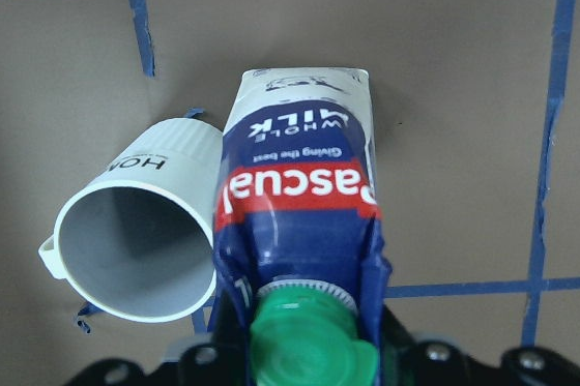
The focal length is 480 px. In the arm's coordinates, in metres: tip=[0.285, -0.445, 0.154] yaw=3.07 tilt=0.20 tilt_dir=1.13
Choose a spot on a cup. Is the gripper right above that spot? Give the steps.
Cup: at (131, 241)
Spot straight below the gripper: (298, 310)
Offset right in the image: about -0.100 m
Offset up in the image: about -0.038 m (measured parallel to the ground, though from here the point appears above the landing spot)
Image right, in the arm's axes = (cos(yaw), sin(yaw)) = (cos(3.07), sin(3.07)) = (-0.997, 0.072)
Image up, in the arm's axes = (-sin(yaw), cos(yaw)) = (-0.072, -0.997)
Move = offset right * image right + offset up * image up = -0.100 * (-0.997, 0.072) + (-0.038) * (-0.072, -0.997) = (0.102, 0.031) m
New position = tip + move = (0.285, -0.445) + (0.102, 0.031) = (0.387, -0.414) m
Length of the move = sqrt(0.102^2 + 0.031^2) = 0.107 m
Lined up (within 0.02 m)? 0.107 >= 0.02, so no
